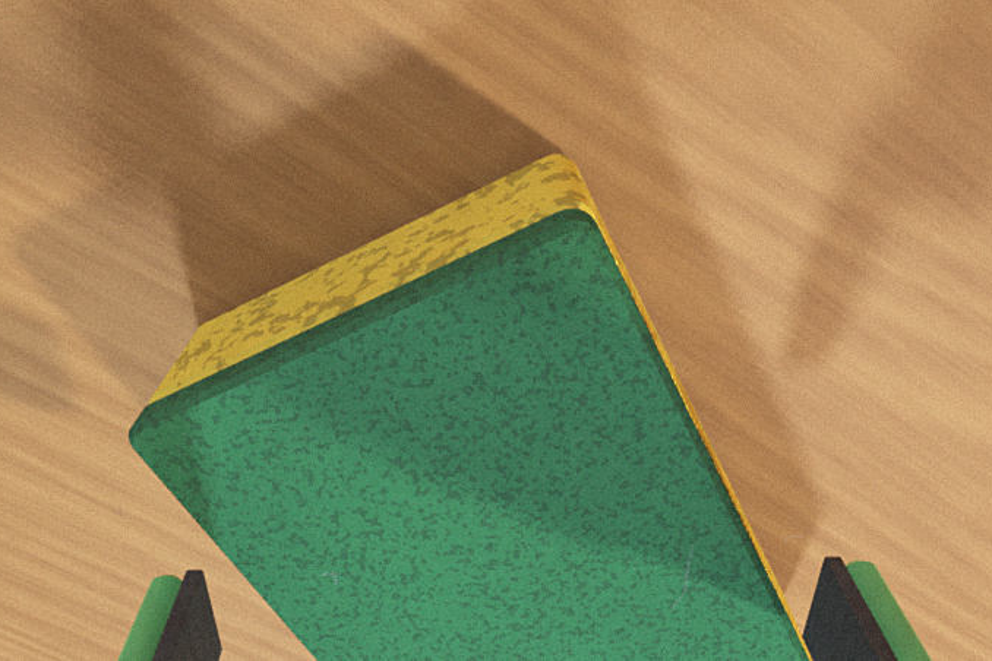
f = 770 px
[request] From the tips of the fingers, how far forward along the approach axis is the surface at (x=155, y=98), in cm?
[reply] Approximately 3.7 cm
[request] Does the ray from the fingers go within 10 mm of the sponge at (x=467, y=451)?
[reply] No
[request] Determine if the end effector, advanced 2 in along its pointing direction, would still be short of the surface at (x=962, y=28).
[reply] No
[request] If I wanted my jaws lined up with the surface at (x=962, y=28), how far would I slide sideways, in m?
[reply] 0.062 m to the right
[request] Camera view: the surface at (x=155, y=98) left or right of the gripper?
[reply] Left
